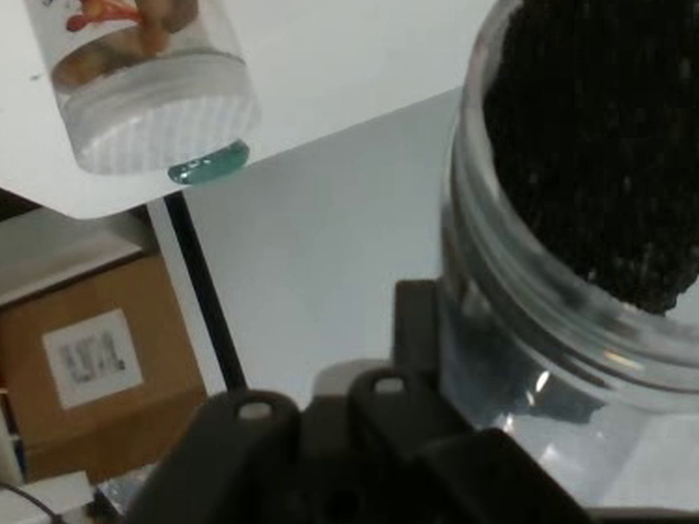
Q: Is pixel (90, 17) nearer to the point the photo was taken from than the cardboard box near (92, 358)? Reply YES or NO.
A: YES
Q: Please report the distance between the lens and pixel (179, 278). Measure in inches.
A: 45.9 in
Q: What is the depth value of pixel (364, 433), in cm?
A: 14.0 cm
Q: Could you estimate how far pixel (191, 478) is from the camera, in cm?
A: 12.6 cm
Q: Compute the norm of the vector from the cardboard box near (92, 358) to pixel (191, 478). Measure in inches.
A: 53.9 in
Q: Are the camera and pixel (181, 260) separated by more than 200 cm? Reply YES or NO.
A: NO
